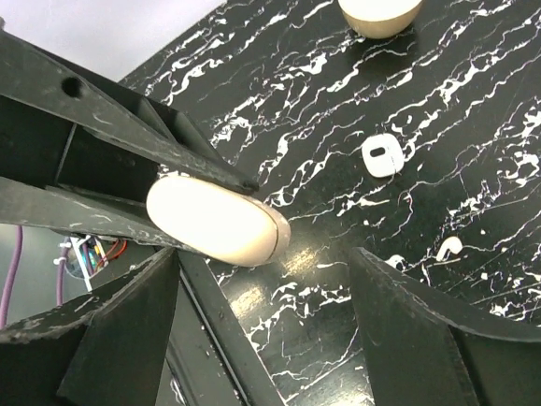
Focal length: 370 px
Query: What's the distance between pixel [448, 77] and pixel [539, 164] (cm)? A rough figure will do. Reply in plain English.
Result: Measured point to point, pixel [448, 77] and pixel [539, 164] are 16 cm apart.
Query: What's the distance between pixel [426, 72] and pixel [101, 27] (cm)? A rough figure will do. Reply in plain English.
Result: Measured point to point, pixel [426, 72] and pixel [101, 27] are 53 cm apart.
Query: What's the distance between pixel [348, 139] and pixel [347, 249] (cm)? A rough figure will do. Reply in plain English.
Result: Measured point to point, pixel [348, 139] and pixel [347, 249] are 15 cm apart.
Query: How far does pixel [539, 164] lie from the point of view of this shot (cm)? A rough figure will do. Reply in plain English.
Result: From the look of it, pixel [539, 164] is 41 cm from the camera.
